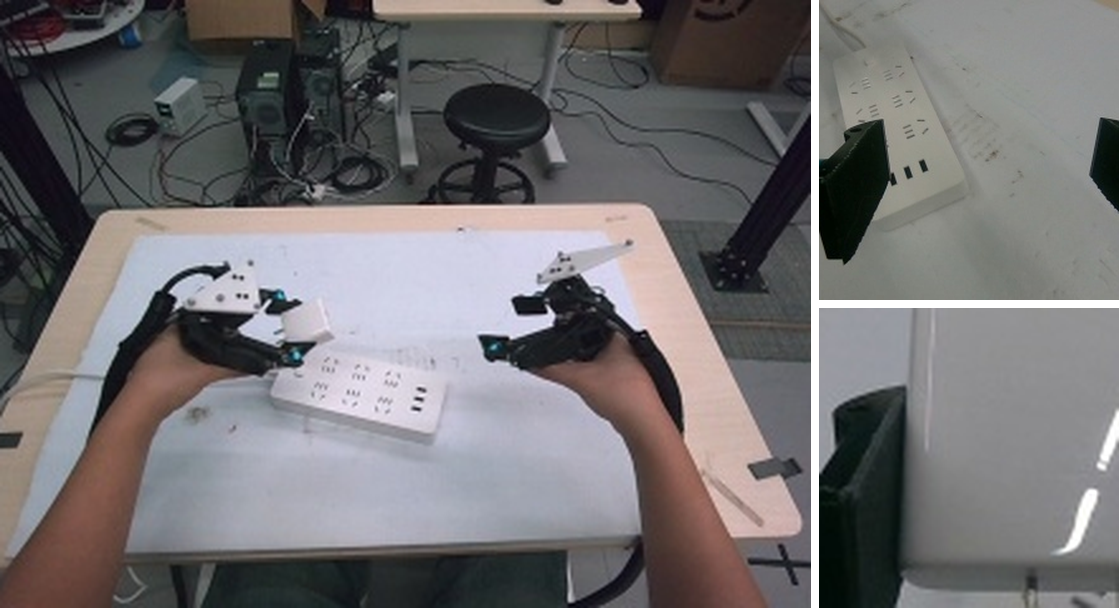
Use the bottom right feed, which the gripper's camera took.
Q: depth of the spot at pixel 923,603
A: 24 centimeters
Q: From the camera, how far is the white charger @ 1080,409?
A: 10 centimeters
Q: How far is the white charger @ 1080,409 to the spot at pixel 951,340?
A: 2 centimeters
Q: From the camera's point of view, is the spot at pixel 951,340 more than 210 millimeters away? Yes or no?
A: no
